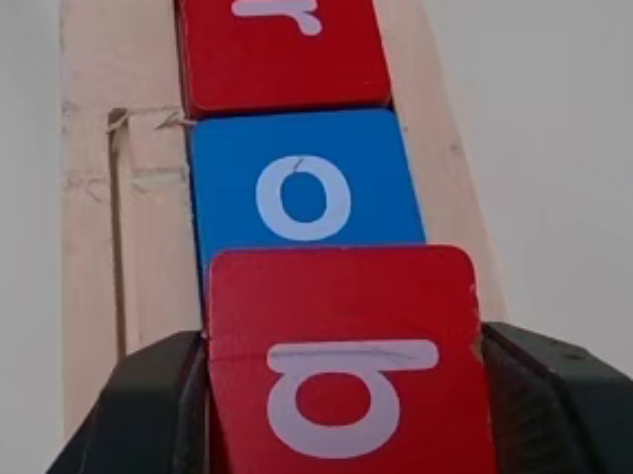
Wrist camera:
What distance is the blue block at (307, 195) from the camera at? The camera is 12.6 centimeters from the blue block at (307, 195).
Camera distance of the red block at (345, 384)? That's 9.7 centimeters.
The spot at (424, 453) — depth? Close to 9.5 centimeters.
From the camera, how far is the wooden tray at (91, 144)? 13.2 centimeters or so.
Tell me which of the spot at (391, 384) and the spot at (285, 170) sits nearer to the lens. The spot at (391, 384) is closer to the camera.
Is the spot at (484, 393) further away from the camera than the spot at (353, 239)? no
